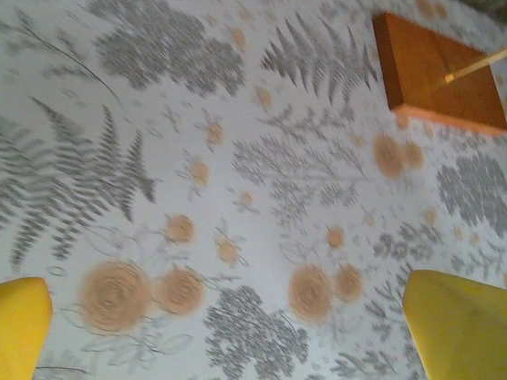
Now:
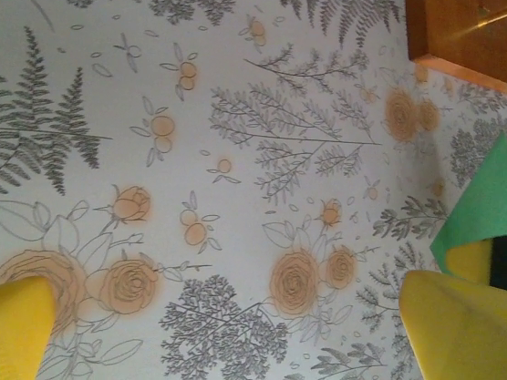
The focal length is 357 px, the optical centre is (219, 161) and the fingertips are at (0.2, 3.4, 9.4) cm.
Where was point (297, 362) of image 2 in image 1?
[318, 364]
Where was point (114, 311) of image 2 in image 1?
[169, 311]
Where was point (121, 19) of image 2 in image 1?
[166, 96]
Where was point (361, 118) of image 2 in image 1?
[353, 159]
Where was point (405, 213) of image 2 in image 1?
[401, 237]
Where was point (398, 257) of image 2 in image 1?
[400, 275]
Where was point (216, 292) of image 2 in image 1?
[246, 299]
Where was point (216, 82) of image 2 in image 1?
[236, 136]
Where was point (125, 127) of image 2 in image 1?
[172, 172]
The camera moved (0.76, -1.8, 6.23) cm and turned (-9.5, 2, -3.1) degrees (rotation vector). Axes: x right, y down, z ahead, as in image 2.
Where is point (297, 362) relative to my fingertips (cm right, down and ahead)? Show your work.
In image 1: (318, 364)
Lens distortion: small
Without the rotation = (318, 364) rotated by (9.5, -2, 3.1) degrees = (289, 295)
Shift in y = 295 - 362 = -67 px
Pixels from centre = 295 - 161 = 134 px
Depth = (focal length * move down - pixels from centre * move ahead) / shift = (357 * (-1.8) - 134 * 6.23) / (-67) = (-642.6 - 834.82) / (-67) = -1477.42 / (-67) = 22.1 cm
Right of the camera ≈ 4.9 cm
Down from the camera ≈ 12.6 cm
Offset = (right, down, depth) - fingertips = (4.9, 12.6, 22.1) - (0.2, 3.4, 9.4) = (4.7, 9.2, 12.7) cm
Would closing now pinch that exact spot? no
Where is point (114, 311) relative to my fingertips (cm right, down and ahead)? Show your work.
In image 1: (169, 311)
Lens distortion: small
Without the rotation = (169, 311) rotated by (9.5, -2, 3.1) degrees = (153, 243)
Shift in y = 243 - 311 = -68 px
Pixels from centre = 243 - 161 = 82 px
Depth = (focal length * move down - pixels from centre * move ahead) / shift = (357 * (-1.8) - 82 * 6.23) / (-68) = (-642.6 - 510.86) / (-68) = -1153.46 / (-68) = 17.0 cm
Right of the camera = (x - centre x) * depth / focal length = (114 - 219) * 17.0 / 357 = -5.0 cm
Down from the camera = (y - centre y) * depth / focal length = (311 - 161) * 17.0 / 357 = 7.1 cm
Offset = (right, down, depth) - fingertips = (-5.0, 7.1, 17.0) - (0.2, 3.4, 9.4) = (-5.2, 3.7, 7.6) cm
Would closing now pinch that exact spot? no
